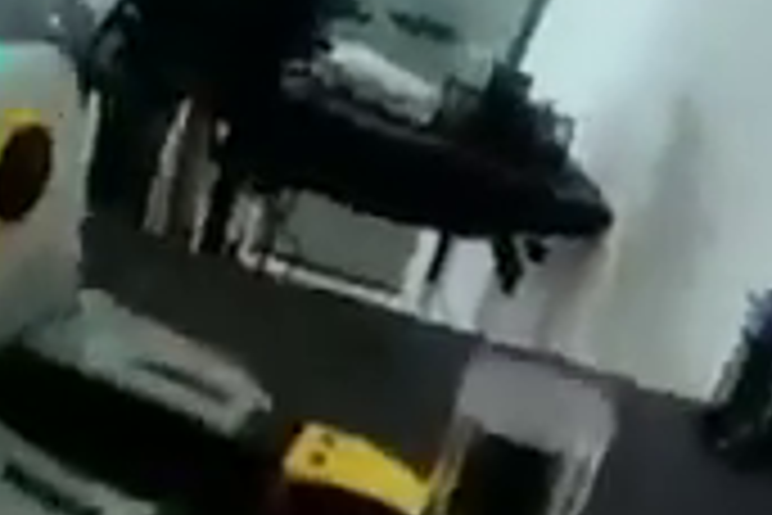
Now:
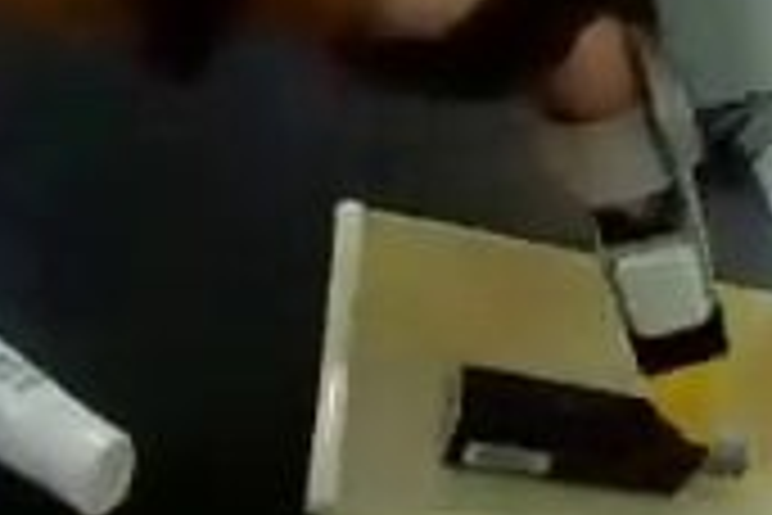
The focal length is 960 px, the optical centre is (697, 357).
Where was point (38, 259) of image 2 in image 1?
out of view
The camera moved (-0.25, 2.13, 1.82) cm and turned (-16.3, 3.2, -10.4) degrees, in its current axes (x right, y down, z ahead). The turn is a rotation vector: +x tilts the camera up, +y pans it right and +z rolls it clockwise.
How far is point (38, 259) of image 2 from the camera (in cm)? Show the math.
Match in image 1: out of view, so can't triangulate
Depth ≈ 30.5 cm
